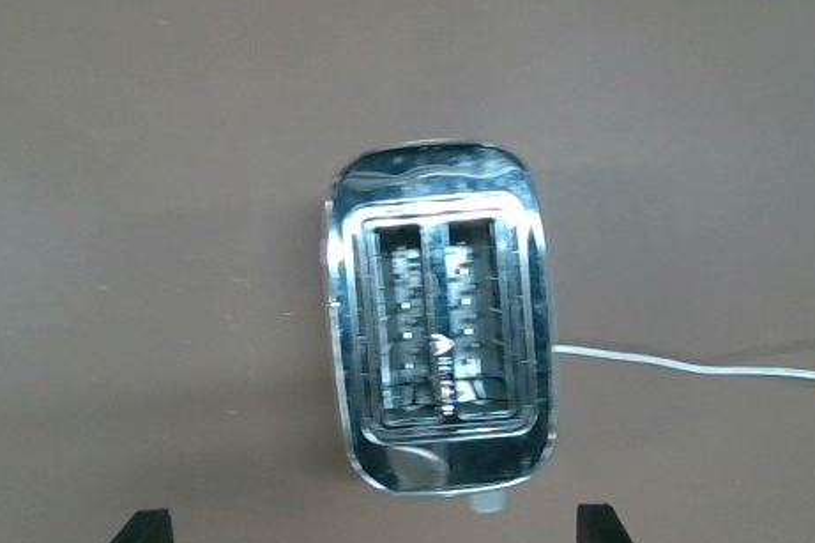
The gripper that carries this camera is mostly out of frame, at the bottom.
Relative to my fingers, the toaster is on my right.
The along-axis distance from the fingertips to the toaster works out to 32.0 cm.
